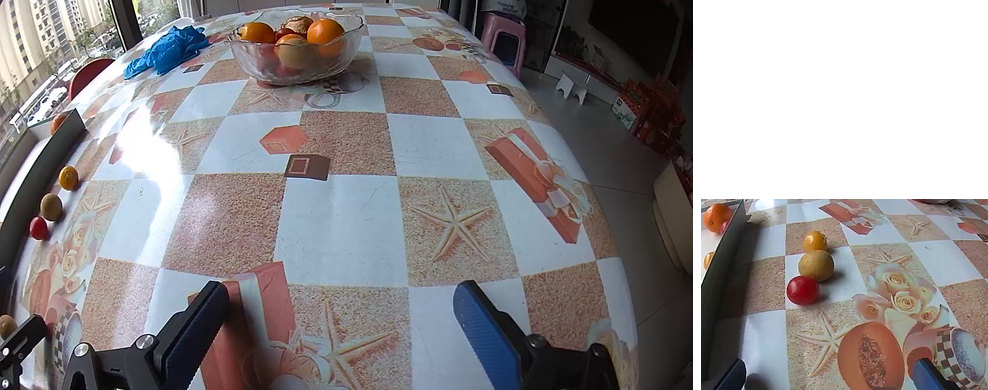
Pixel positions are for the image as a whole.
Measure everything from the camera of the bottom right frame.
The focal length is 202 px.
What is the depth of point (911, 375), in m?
0.109
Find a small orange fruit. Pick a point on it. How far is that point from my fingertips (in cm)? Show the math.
Where the fingertips would meet: pixel (828, 353), depth ≈ 13.1 cm
Small orange fruit: pixel (815, 241), depth ≈ 17.0 cm
Forward = object depth - fingertip depth = 17.0 - 13.1 = 3.9 cm
Right of the fingertips ≈ -1.2 cm
Down from the fingertips ≈ -8.8 cm
Distance = √(forward² + right² + down²) = √(3.9² + (-1.2)² + (-8.8)²) = 9.7 cm
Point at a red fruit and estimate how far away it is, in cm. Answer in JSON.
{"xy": [802, 290], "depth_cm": 13.5}
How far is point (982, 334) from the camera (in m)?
0.120
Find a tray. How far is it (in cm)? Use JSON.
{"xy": [713, 287], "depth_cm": 13.5}
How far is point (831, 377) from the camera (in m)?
0.112
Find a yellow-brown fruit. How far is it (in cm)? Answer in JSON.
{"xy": [816, 265], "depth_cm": 14.7}
